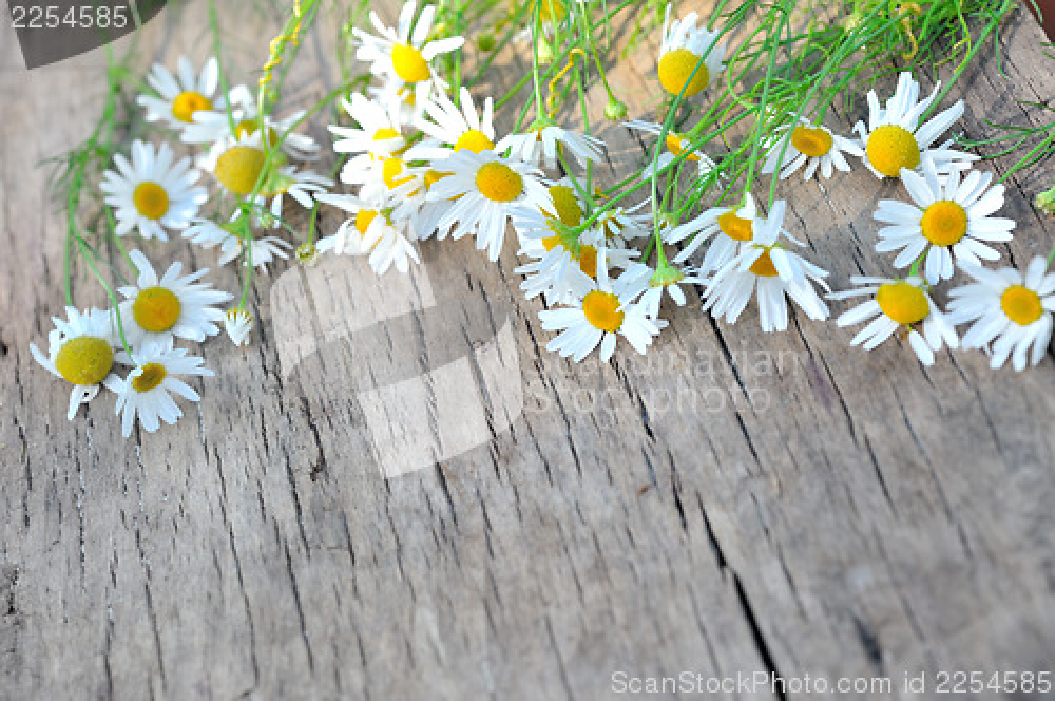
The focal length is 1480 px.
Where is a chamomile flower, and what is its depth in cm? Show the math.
Pixel: (944, 222)
Edge pixels: (880, 235), (1003, 203)
Apparent span = √((1003 − 880)² + (235 − 203)²) = 127 px
Physical span ≈ 2.4 cm
Depth = focal length × physical span / apparent span = 1480 × 2.4 / 127 = 28.0 cm
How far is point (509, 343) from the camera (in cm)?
29.8
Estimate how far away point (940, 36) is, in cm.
31.4
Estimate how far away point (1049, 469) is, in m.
0.260
